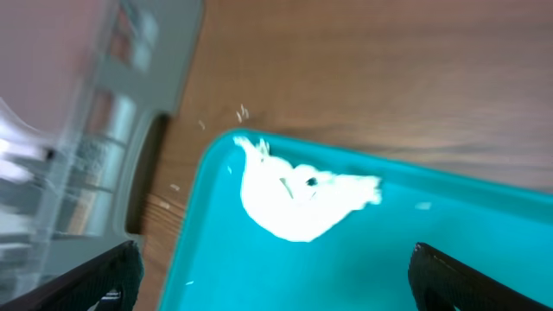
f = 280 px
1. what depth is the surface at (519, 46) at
Depth: 19 cm.
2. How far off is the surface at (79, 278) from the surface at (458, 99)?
Best guess: 24 cm.
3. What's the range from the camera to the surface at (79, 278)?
I'd estimate 7 cm.
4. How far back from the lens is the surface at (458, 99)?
The camera is 20 cm from the surface at (458, 99).
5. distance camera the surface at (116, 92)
Its depth is about 30 cm.
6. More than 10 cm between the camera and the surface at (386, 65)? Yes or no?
Yes.
